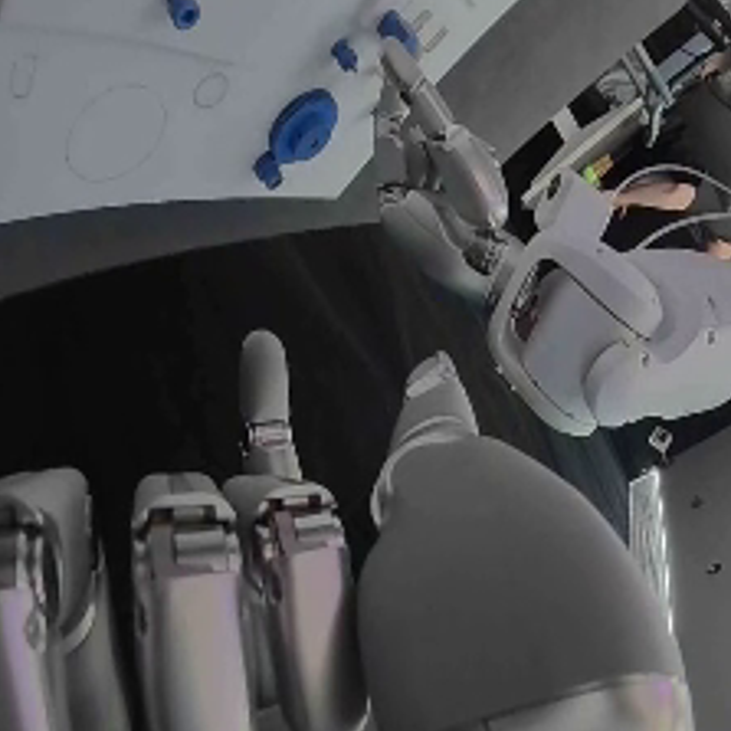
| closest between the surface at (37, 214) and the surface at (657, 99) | the surface at (37, 214) |
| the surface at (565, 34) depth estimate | 0.488 m |
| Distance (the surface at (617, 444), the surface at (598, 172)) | 1.722 m |
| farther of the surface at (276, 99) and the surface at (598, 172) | the surface at (598, 172) |
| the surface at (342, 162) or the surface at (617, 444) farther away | the surface at (617, 444) |
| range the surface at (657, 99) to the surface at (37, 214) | 1.699 m |
